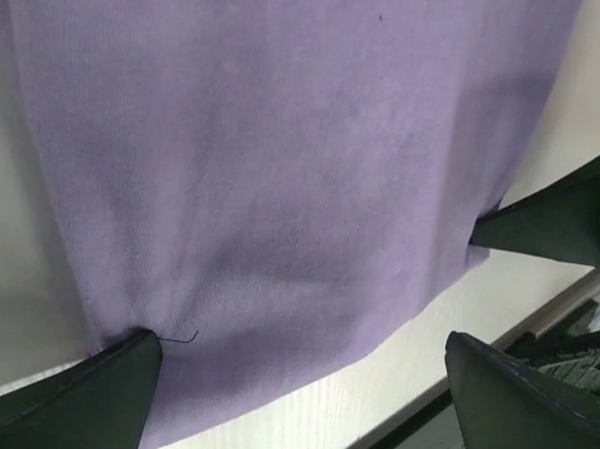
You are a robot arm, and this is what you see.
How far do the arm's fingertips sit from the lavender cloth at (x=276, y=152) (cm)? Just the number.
5.6
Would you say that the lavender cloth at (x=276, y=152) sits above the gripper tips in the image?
yes
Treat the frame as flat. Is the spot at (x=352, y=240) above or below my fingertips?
above
